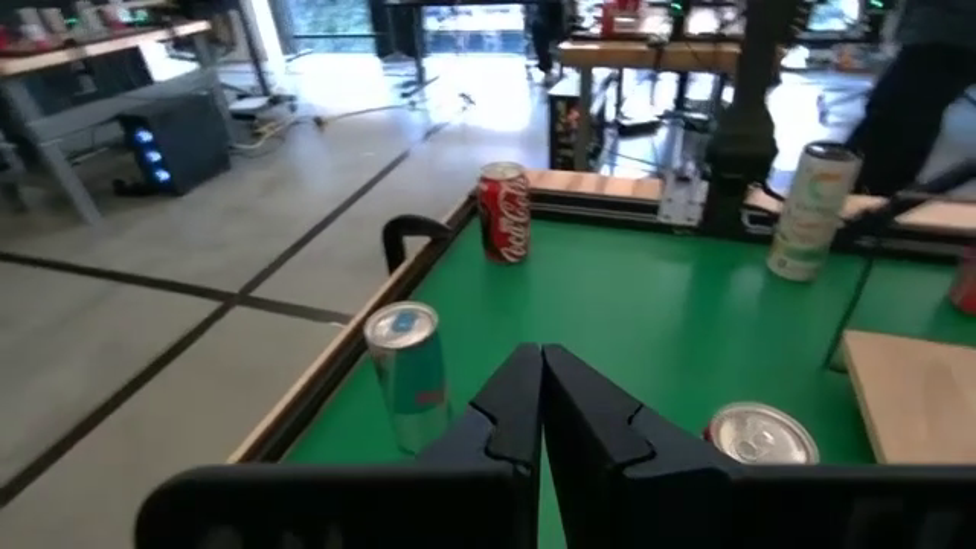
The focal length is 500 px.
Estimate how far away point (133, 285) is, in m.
2.356
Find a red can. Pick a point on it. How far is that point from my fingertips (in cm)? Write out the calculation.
Where the fingertips would meet: at (537, 365), depth ~ 11.0 cm
Red can: at (504, 182), depth ~ 67.6 cm
Ahead = object depth - fingertip depth = 67.6 - 11.0 = 56.6 cm
Right of the fingertips ~ 0.6 cm
Down from the fingertips ~ -15.1 cm
Distance = sqrt(ahead**2 + right**2 + down**2) = sqrt(56.6**2 + 0.6**2 + (-15.1)**2) = 58.6 cm
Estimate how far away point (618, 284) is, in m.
0.629
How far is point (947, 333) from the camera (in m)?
0.510
